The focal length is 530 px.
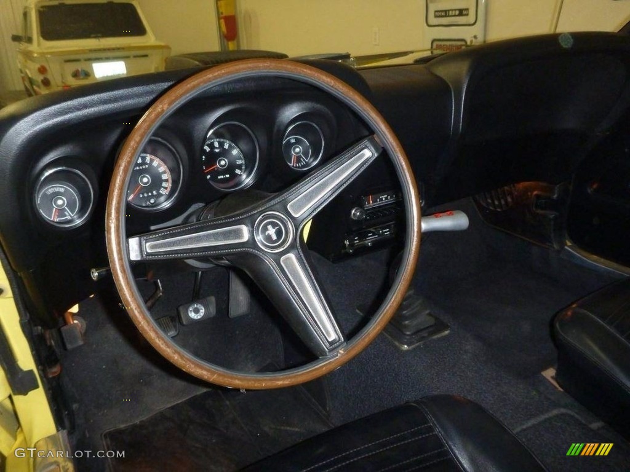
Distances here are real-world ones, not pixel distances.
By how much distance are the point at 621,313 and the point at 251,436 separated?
1.15 m

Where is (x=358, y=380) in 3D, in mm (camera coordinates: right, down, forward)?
(138, 458, 1677)

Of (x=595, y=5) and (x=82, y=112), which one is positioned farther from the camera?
(x=595, y=5)

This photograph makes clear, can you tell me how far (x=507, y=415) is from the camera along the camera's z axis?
4.83 ft

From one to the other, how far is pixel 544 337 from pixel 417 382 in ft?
2.24

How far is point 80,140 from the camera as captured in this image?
1.09 meters

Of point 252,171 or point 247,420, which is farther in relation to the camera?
point 247,420

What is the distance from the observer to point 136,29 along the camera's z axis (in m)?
6.61

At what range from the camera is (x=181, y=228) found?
0.98m

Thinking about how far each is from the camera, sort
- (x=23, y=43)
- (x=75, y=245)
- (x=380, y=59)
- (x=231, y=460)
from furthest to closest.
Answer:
(x=23, y=43) > (x=380, y=59) > (x=231, y=460) > (x=75, y=245)

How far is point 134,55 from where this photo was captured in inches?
249

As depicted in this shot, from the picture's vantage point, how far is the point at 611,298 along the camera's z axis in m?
1.37

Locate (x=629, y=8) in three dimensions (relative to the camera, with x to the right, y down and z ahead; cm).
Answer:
(143, -104, 241)

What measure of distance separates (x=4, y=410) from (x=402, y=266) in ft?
4.11

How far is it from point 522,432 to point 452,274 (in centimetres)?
98

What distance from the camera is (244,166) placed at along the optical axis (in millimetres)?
1307

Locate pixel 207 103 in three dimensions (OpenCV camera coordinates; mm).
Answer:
(-237, -292, 1166)

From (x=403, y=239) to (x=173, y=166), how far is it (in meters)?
0.90

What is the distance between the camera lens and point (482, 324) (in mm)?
2072

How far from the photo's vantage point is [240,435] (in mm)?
1735

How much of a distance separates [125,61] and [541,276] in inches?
221

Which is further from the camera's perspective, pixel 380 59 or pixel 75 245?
pixel 380 59

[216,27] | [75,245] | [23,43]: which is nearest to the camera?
[75,245]
